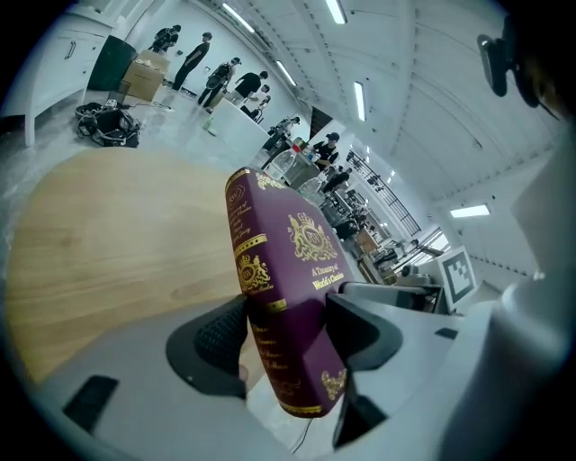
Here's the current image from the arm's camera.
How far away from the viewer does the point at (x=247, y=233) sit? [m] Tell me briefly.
Roughly 0.11 meters.

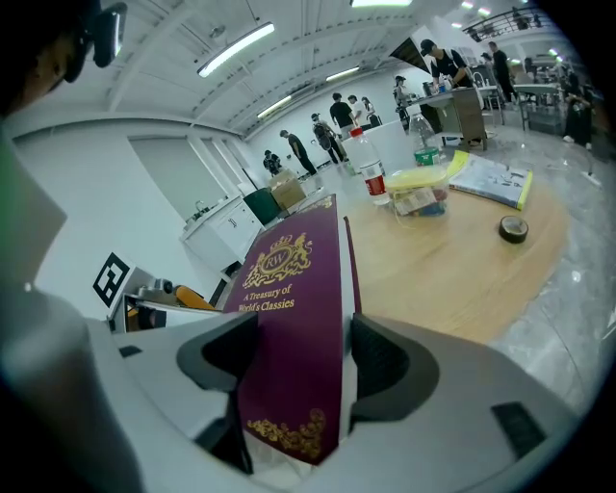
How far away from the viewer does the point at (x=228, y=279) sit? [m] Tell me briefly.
Roughly 1.71 meters.

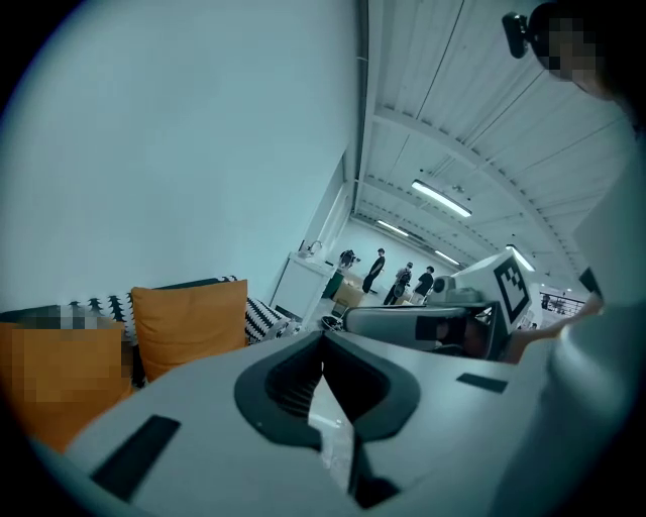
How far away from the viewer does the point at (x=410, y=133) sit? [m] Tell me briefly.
Roughly 1.36 meters.

